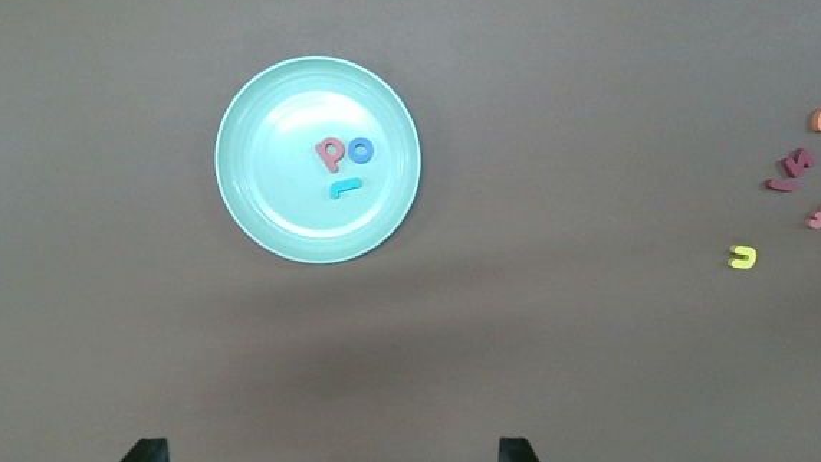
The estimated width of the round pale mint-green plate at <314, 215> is 197 millimetres.
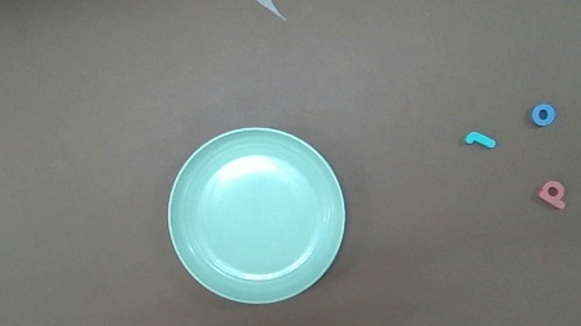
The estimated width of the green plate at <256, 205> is 197 millimetres.
